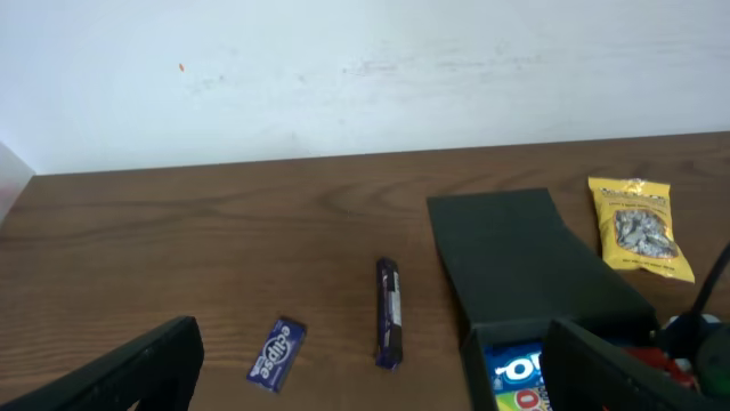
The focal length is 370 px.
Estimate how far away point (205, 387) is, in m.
0.434
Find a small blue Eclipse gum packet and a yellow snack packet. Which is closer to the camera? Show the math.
Small blue Eclipse gum packet: at (269, 370), depth ≈ 42.2 cm
Yellow snack packet: at (632, 200), depth ≈ 54.8 cm
Comparison: 42.2 < 54.8
Closer to the camera: small blue Eclipse gum packet
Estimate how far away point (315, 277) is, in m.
0.517
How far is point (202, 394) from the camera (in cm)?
43.0
